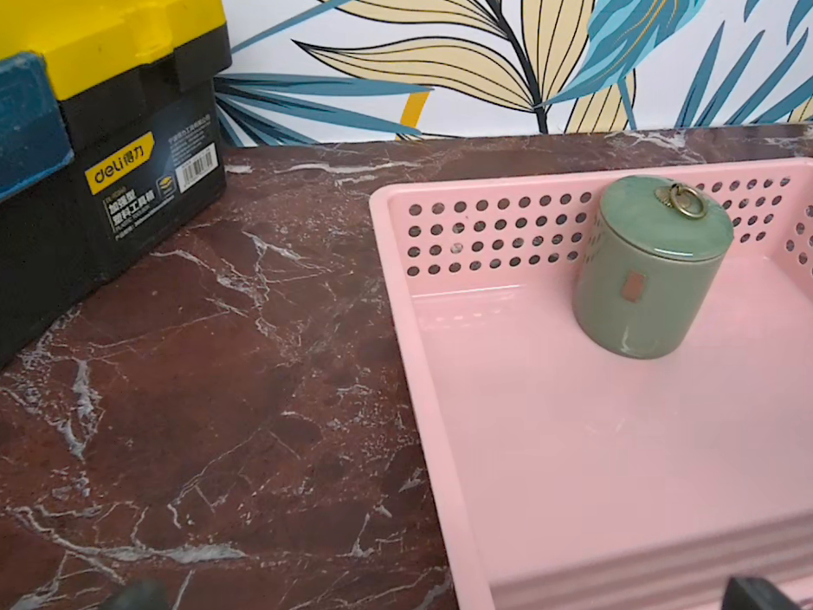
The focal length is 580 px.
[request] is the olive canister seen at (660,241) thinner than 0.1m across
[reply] Yes
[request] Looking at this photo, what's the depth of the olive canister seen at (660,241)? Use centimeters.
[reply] It's about 33.3cm away.
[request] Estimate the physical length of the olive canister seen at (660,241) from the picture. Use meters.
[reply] Approximately 0.107m.
